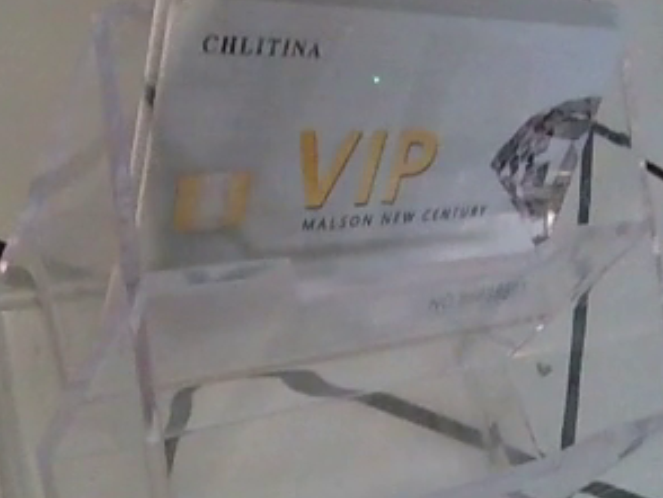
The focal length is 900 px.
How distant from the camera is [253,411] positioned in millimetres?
173

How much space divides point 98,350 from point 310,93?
67 millimetres

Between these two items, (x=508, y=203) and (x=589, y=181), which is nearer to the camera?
(x=508, y=203)

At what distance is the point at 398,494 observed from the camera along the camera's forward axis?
0.19 metres

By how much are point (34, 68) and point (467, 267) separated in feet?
0.29

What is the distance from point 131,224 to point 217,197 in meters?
0.01

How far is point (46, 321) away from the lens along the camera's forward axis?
154 millimetres

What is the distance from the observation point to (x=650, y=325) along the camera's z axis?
0.25 metres

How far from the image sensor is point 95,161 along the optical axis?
16.8 centimetres

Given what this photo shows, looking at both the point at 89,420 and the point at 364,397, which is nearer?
the point at 89,420

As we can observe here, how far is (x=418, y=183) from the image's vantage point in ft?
0.46

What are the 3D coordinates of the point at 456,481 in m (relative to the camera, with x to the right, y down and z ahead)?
(0.026, 0.050, 0.196)

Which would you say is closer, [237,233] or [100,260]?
[237,233]

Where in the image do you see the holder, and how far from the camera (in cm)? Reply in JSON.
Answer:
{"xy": [357, 424], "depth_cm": 18.6}

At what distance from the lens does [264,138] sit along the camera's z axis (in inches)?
4.72

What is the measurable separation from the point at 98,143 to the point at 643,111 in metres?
0.18

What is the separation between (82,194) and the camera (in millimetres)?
165

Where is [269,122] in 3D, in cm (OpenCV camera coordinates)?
(-0.8, -1.7, 11.9)
